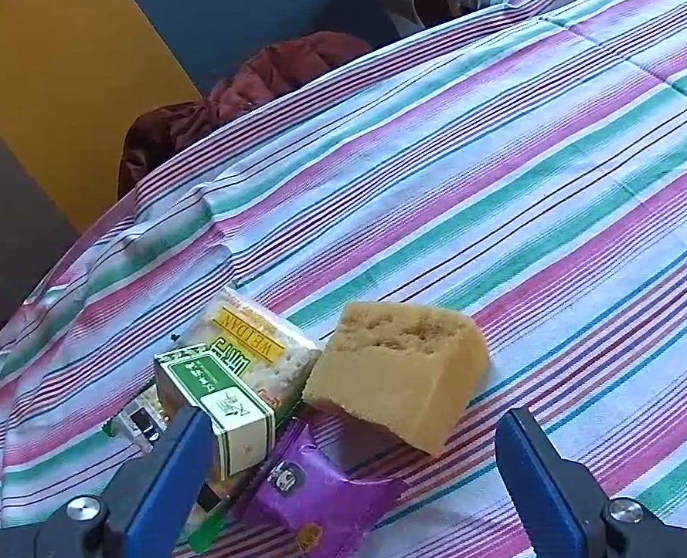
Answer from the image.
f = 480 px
Prompt: How far would I have to move to get from the spot at pixel (644, 536) to the spot at pixel (232, 268) in a straight line, in m?
Response: about 0.295 m

Prompt: please estimate depth for the purple snack pouch @ (317, 498)
(Unit: m)
Response: about 0.174 m

Prompt: Find out if the chair @ (137, 1) is farther than 0.3 m from the camera
Response: yes

